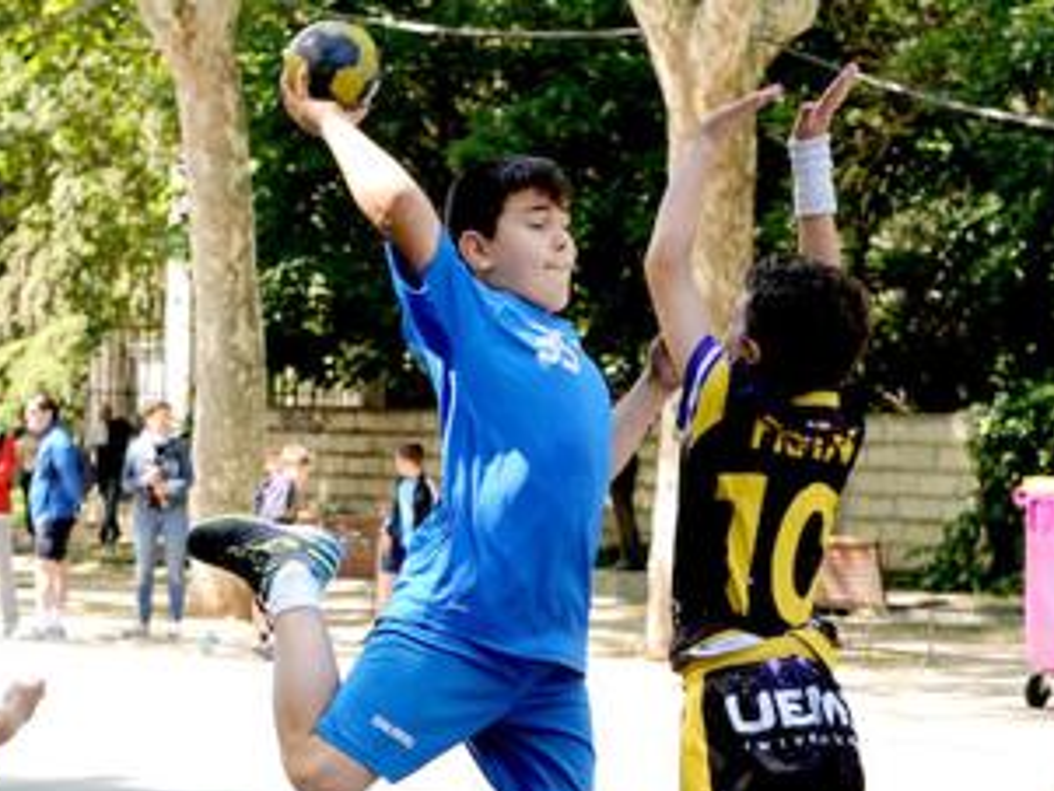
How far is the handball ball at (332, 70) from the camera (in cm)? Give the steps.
Endpoints: (285, 62), (380, 63)
Physical size ≈ 18.9 cm
Size in pixels = √((380 - 285)² + (63 - 62)²) = 95 px
Focal length ≈ 3830 px
Depth = focal length × physical size / size in pixels = 3830 × 18.9 / 95 = 762.0 cm
